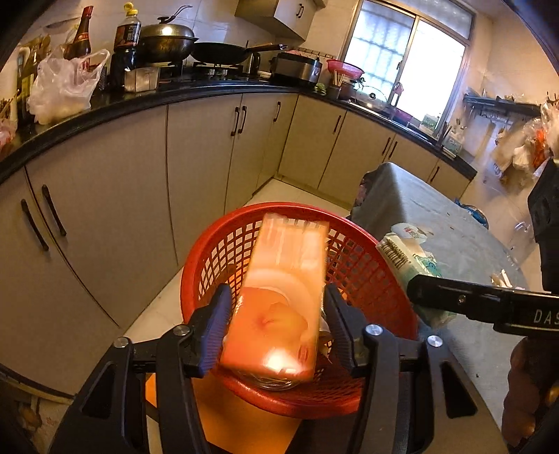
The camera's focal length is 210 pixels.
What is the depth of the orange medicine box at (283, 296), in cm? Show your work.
Physical size: about 4.1 cm
Edge pixels: (240, 289), (321, 304)
Size in the image = sqrt((321 - 240)^2 + (304 - 289)^2) = 82 px
Distance from the camera = focal length * physical size / size in the image = 210 * 4.1 / 82 = 10.5 cm
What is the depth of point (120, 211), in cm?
44.9
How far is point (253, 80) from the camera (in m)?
0.87
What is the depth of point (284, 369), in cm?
8.2
